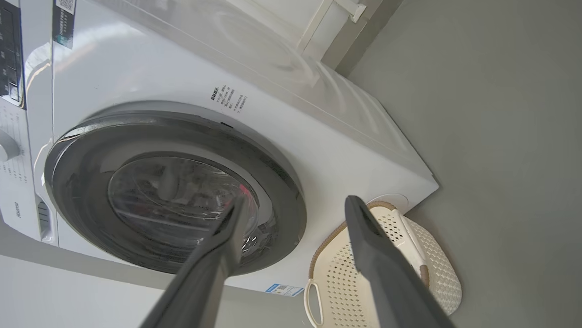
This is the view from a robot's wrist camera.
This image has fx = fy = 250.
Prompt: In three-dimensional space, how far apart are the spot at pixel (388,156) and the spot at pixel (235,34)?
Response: About 37.1 centimeters.

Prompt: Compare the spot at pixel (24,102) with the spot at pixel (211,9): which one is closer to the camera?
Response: The spot at pixel (24,102).

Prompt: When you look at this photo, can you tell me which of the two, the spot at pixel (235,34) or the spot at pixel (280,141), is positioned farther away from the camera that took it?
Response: The spot at pixel (235,34).

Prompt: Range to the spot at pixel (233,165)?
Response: About 39.1 centimeters.

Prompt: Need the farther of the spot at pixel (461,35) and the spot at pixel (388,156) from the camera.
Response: The spot at pixel (461,35).

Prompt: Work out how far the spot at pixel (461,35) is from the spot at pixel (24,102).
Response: About 89.5 centimeters.

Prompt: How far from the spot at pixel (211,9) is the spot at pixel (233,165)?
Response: About 36.5 centimeters.

